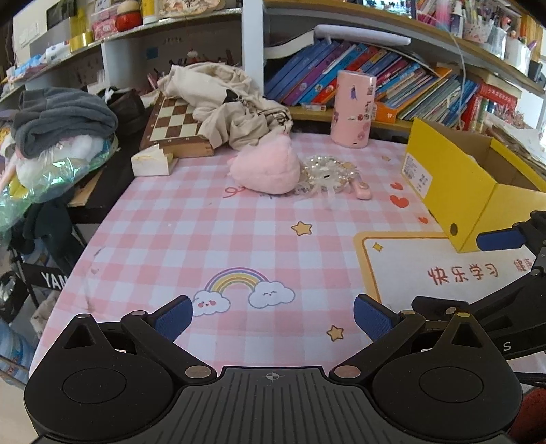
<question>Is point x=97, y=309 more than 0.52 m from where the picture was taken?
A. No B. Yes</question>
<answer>A</answer>
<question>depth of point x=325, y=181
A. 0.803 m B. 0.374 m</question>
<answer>B</answer>
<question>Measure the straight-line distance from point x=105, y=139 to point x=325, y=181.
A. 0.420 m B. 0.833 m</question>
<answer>A</answer>
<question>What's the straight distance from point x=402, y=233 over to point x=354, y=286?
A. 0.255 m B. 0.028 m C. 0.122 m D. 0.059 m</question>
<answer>C</answer>
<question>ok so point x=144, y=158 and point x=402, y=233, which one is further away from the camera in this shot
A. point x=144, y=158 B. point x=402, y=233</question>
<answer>A</answer>
